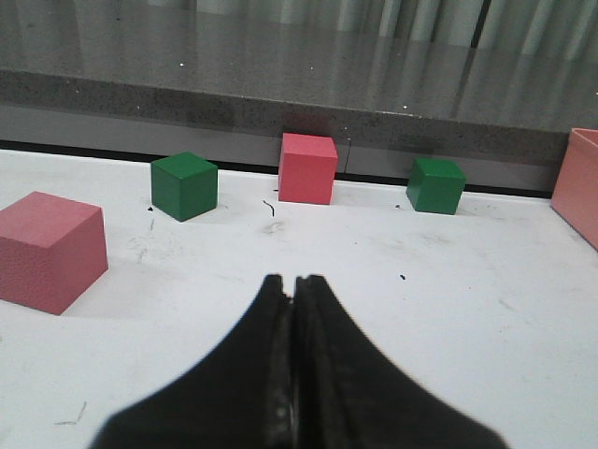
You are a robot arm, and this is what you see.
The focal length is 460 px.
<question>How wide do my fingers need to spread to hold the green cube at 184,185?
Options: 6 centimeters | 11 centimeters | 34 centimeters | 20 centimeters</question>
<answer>6 centimeters</answer>
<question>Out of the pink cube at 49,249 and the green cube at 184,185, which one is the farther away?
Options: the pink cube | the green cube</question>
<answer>the green cube</answer>
